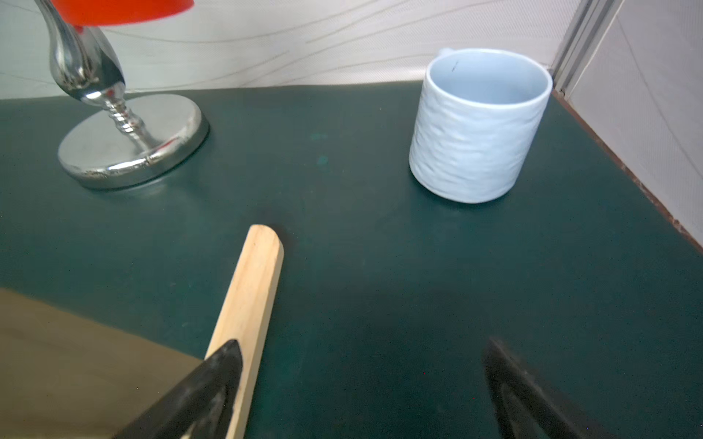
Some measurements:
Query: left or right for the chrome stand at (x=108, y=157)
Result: left
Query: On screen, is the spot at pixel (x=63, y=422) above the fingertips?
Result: no
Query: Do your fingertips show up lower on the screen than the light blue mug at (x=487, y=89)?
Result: yes
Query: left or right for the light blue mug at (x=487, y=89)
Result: right
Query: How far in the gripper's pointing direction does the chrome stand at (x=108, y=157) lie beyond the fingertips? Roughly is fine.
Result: about 8 inches
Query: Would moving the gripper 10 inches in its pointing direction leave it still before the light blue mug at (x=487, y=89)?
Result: no
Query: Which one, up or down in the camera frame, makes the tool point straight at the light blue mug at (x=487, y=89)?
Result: up
